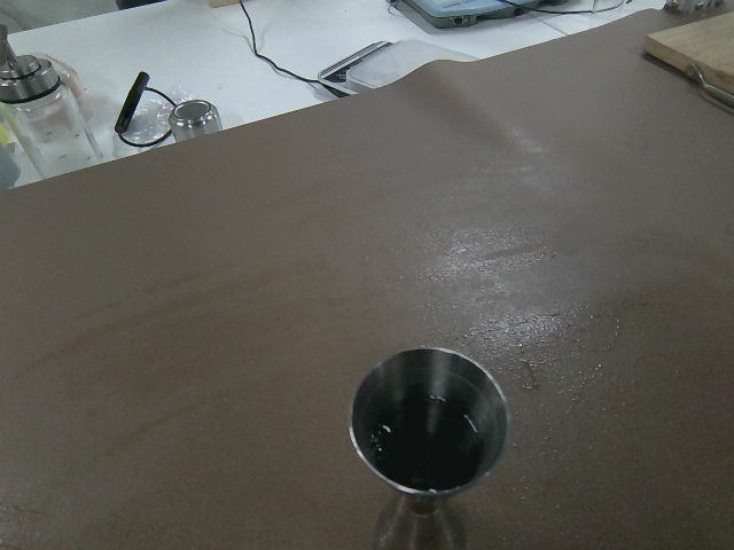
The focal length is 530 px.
Operator: Farther one, point <210, 80> or point <561, 367>?
Robot: Between point <210, 80> and point <561, 367>, the one lying at greater depth is point <210, 80>.
Operator: Point <321, 26> is how far from the camera?
Robot: The distance between the lens and point <321, 26> is 89.1 centimeters.
Operator: ok so point <508, 45> and point <578, 401>, which one is further away from the camera in this shot
Robot: Of point <508, 45> and point <578, 401>, the more remote from the camera is point <508, 45>.
